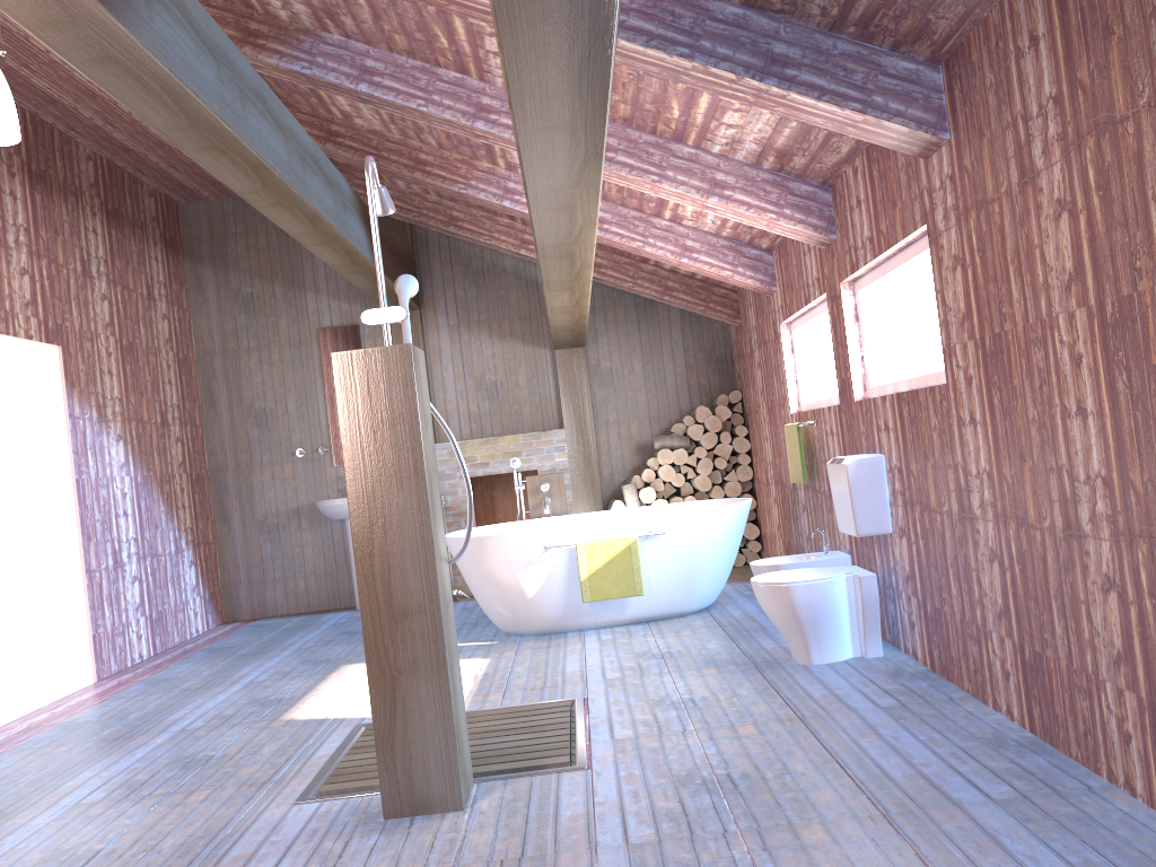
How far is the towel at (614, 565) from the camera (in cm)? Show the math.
Endpoints: (579, 572), (641, 565)
Physical span ≈ 36.3 cm
Span in the image = √((641 - 579)² + (572 - 565)²) = 62 px
Focal length ≈ 1000 px
Distance = focal length · physical span / span in the image = 1000 · 36.3 / 62 = 585.5 cm
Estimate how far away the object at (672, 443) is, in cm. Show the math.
Endpoints: (653, 442), (691, 441)
Physical span ≈ 31.3 cm
Span in the image = √((691 - 653)² + (442 - 441)²) = 38 px
Distance = focal length · physical span / span in the image = 1000 · 31.3 / 38 = 823.7 cm
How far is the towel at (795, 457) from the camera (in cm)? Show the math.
Endpoints: (794, 423), (797, 483)
Physical span ≈ 36.4 cm
Span in the image = √((797 - 794)² + (483 - 423)²) = 60 px
Distance = focal length · physical span / span in the image = 1000 · 36.4 / 60 = 606.7 cm
